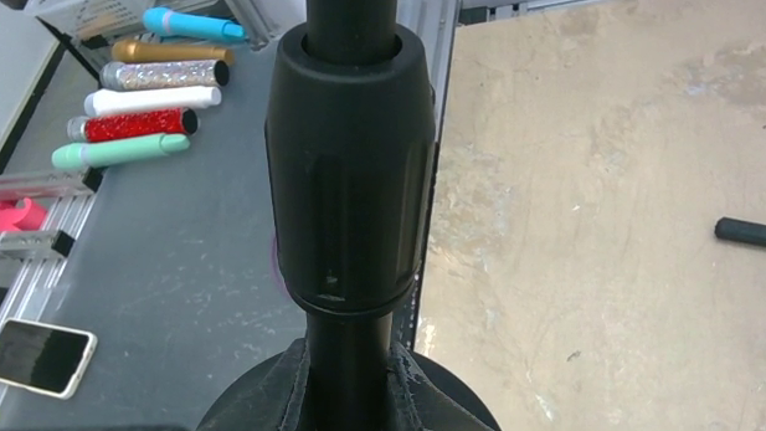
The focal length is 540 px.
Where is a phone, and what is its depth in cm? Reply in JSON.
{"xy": [40, 355], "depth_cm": 65.2}
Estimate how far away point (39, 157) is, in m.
2.36
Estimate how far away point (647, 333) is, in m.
0.44
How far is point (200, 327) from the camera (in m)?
0.60
